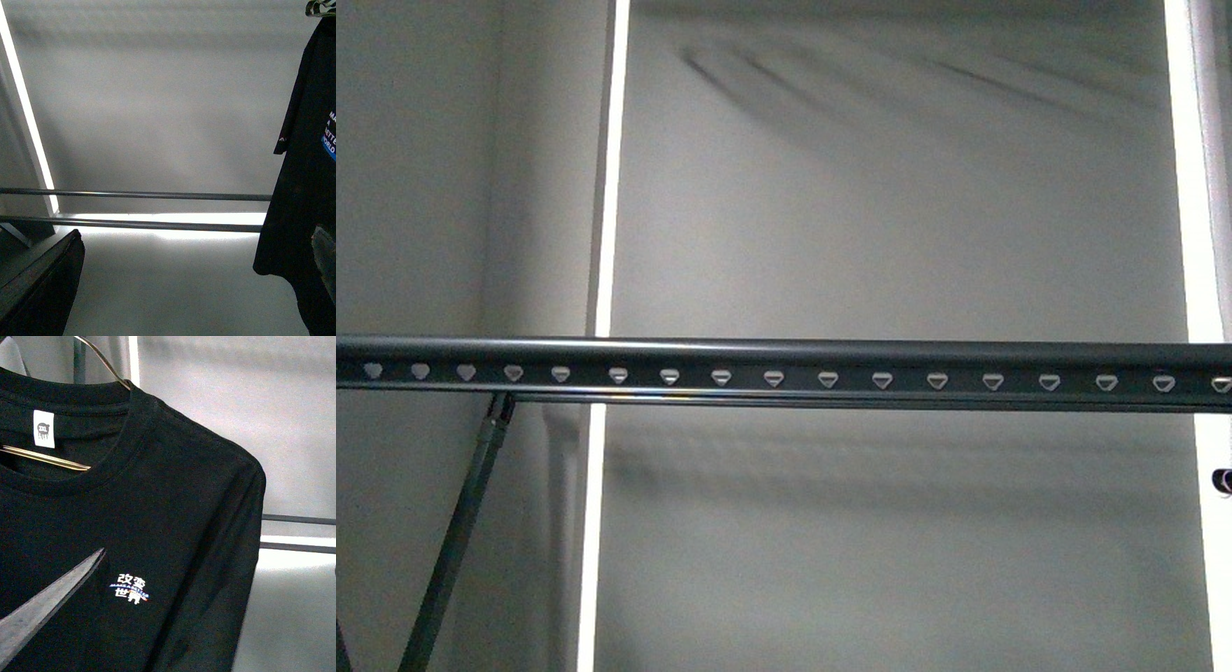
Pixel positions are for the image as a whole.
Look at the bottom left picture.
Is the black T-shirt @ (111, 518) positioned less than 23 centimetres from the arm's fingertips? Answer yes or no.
yes
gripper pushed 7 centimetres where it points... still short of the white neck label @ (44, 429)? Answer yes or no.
yes
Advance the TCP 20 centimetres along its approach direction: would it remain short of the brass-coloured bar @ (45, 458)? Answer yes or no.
no
